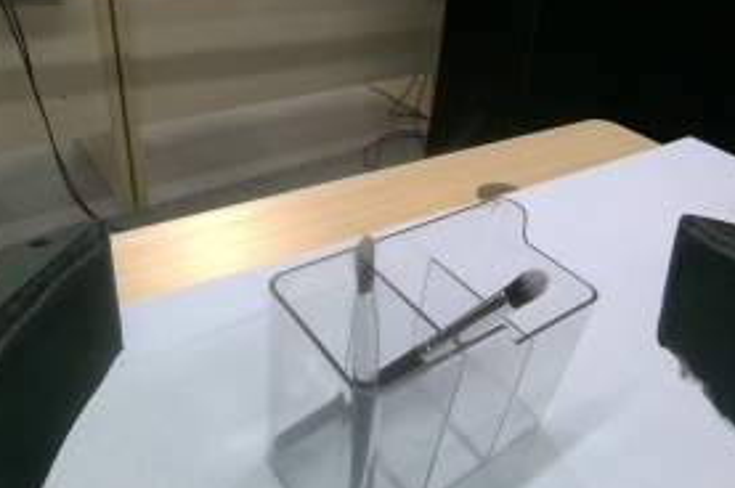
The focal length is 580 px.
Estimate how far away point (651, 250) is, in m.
0.419
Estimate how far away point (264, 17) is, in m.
1.499
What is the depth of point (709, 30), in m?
1.046
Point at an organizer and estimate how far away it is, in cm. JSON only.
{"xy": [380, 444], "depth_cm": 18.7}
